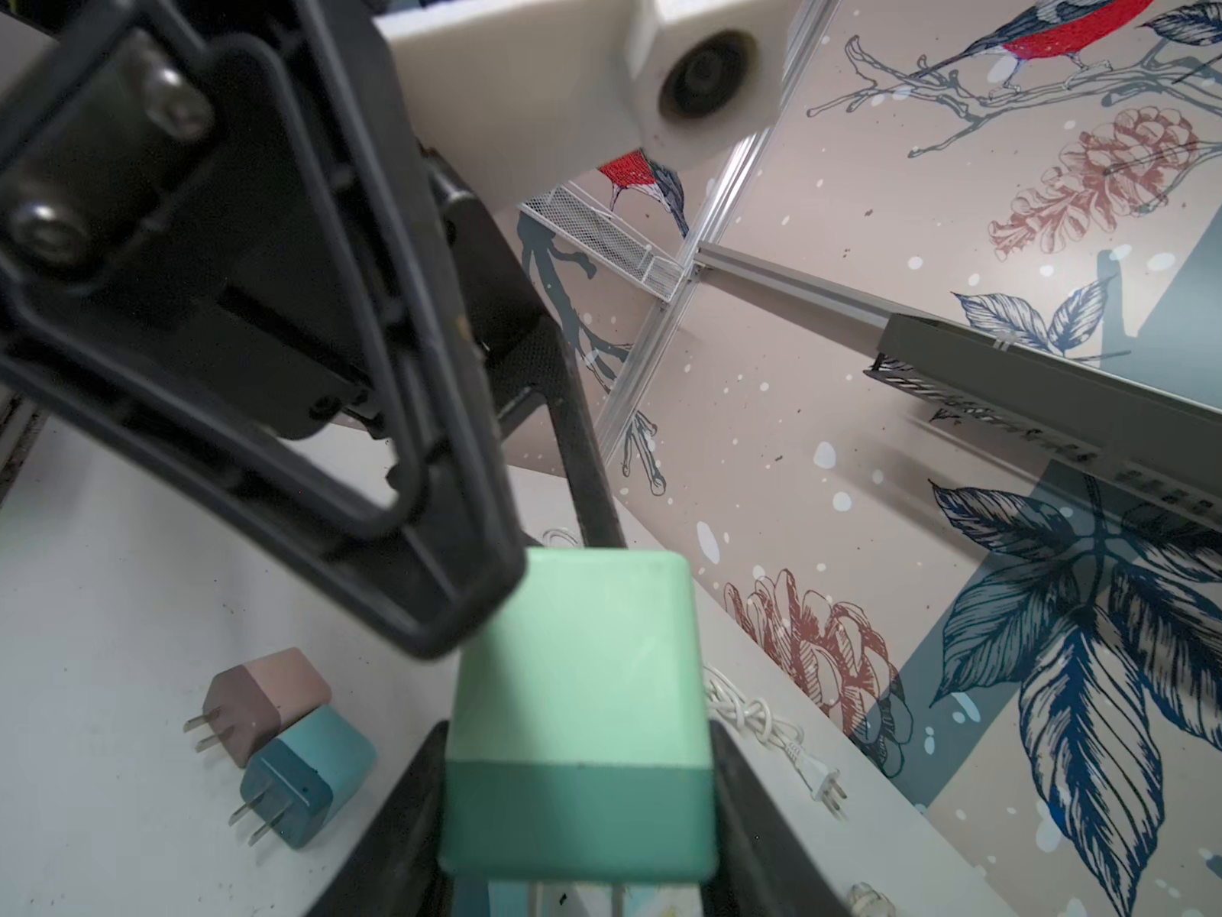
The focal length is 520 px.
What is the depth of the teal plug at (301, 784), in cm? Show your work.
Actual size ≈ 4.4 cm
Opposite edges: (263, 747), (333, 814)
Apparent size = √((333 - 263)² + (814 - 747)²) = 97 px
Depth = focal length × actual size / apparent size = 520 × 4.4 / 97 = 23.6 cm
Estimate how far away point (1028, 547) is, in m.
0.522
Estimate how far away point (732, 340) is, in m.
0.819
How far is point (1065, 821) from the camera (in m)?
0.465
